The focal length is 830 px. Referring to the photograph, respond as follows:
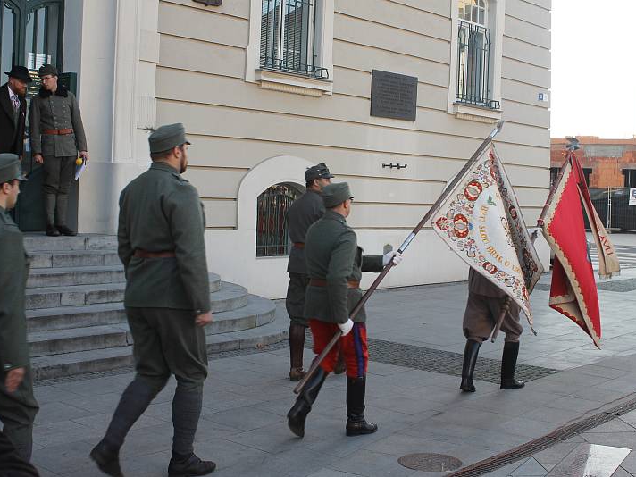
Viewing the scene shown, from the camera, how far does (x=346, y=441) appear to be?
5611 mm

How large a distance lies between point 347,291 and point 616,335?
5.90 m

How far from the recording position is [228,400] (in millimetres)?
6667

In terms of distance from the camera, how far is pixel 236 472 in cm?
497

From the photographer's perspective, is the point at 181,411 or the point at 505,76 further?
the point at 505,76

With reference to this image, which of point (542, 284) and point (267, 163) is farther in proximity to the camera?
point (542, 284)

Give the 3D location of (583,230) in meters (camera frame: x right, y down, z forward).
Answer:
(2.44, -0.07, 7.56)

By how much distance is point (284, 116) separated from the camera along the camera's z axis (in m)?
12.5

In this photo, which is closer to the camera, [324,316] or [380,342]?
[324,316]

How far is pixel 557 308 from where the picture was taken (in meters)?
7.34

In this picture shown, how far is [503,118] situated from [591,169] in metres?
29.6

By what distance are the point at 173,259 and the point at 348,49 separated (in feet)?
31.0

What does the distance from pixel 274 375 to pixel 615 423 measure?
3.00m

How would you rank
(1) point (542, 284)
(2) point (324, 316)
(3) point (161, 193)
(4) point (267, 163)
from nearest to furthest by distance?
(3) point (161, 193)
(2) point (324, 316)
(4) point (267, 163)
(1) point (542, 284)

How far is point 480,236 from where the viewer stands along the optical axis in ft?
22.5

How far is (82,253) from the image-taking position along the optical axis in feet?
30.5

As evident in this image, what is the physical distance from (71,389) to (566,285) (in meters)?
4.37

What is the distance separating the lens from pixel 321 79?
13.0 metres

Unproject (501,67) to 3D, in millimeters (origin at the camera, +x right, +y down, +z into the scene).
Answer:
(3722, -3469, 16747)

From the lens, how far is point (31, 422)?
166 inches

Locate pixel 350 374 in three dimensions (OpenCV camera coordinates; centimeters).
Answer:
(22, 94, 570)

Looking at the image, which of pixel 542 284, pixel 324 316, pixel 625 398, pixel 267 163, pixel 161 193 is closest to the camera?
pixel 161 193

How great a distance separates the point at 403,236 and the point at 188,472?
1025 centimetres
